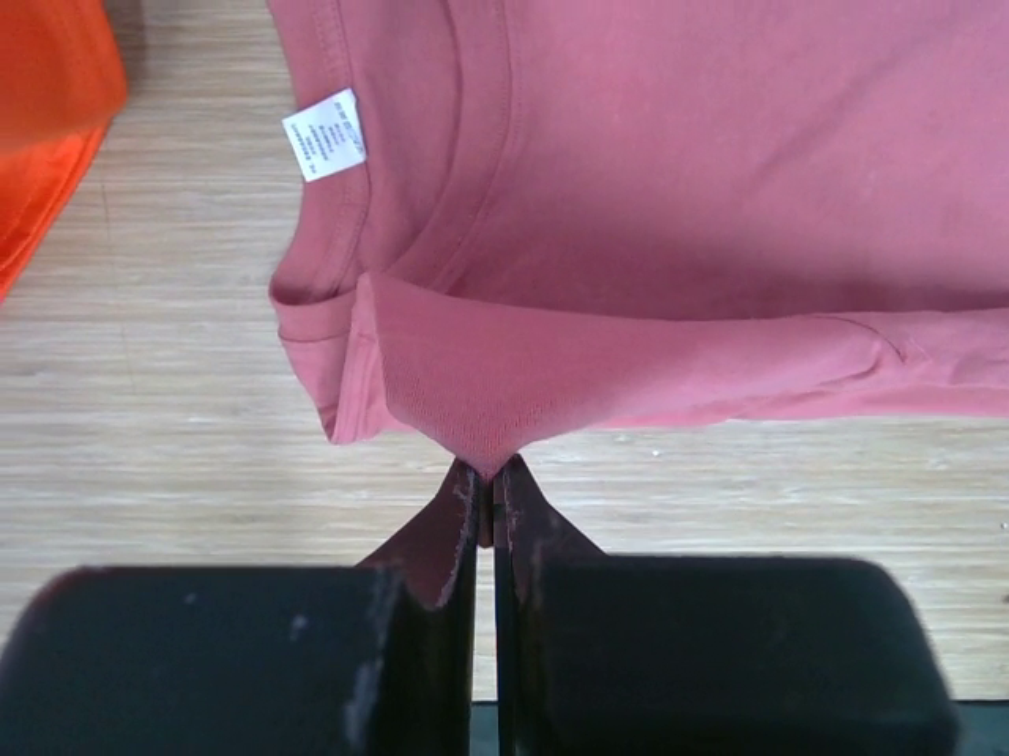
<question>Let's figure out how wide the white label at pixel 323,133 is.
A: 0.014 metres
B: 0.007 metres
C: 0.030 metres
D: 0.003 metres</question>
<answer>C</answer>
